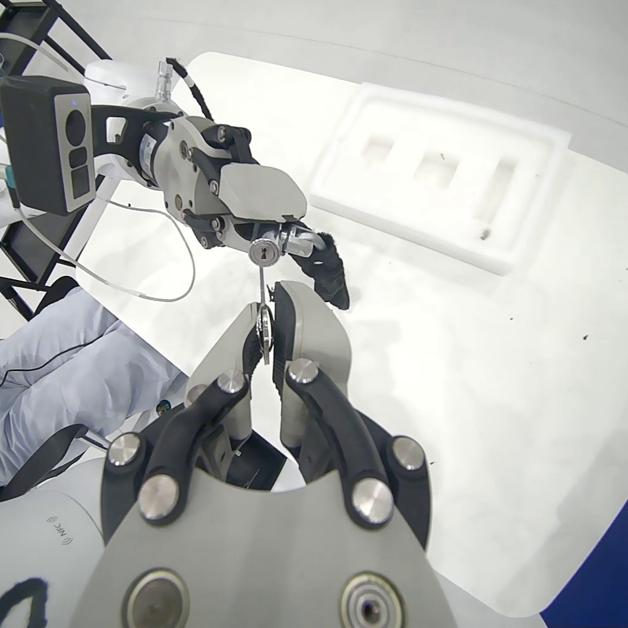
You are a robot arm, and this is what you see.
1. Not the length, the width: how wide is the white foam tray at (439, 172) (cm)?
21.8 centimeters
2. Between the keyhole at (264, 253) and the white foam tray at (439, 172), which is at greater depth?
the white foam tray
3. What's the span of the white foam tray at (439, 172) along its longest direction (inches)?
12.7 inches
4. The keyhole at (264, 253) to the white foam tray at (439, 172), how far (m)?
0.378 meters
